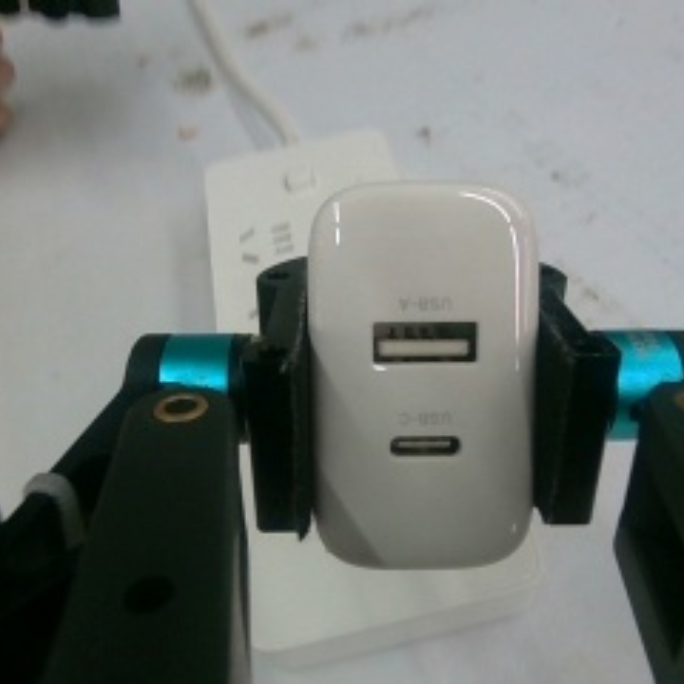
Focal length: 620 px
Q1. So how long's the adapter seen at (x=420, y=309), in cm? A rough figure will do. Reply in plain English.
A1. Roughly 6 cm.

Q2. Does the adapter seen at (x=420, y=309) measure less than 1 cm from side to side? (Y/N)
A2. N.

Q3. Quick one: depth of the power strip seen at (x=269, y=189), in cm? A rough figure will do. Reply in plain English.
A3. It's 28 cm away.

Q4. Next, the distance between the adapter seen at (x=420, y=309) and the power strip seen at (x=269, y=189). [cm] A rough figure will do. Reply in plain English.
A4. Straight line: 20 cm.

